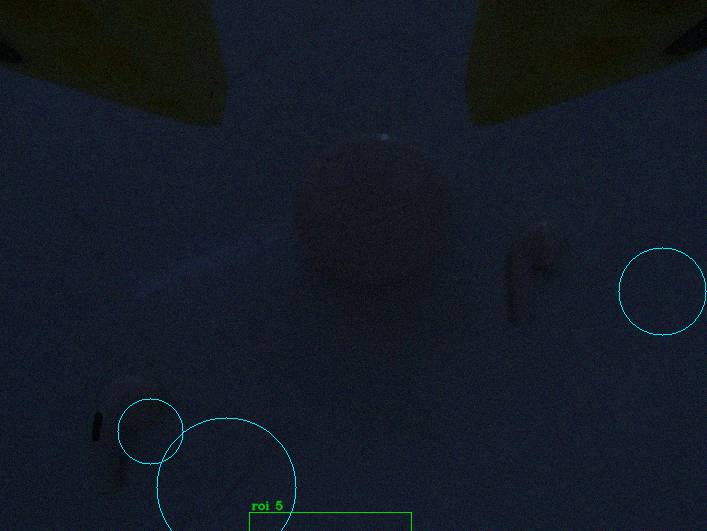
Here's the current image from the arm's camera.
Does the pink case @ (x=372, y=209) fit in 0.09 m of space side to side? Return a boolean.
True

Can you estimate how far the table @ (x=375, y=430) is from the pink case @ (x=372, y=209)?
~0.065 m.

